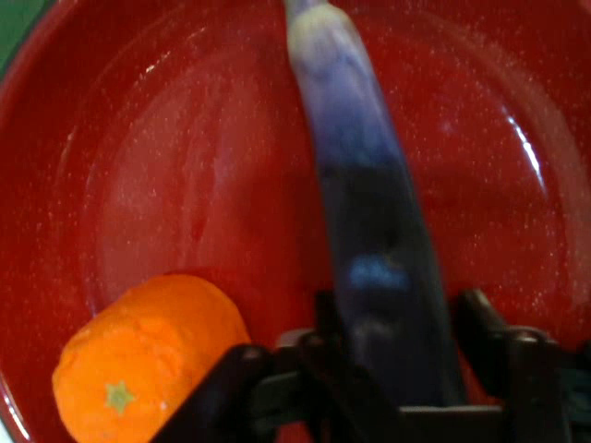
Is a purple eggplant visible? Yes.
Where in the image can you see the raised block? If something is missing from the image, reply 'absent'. absent
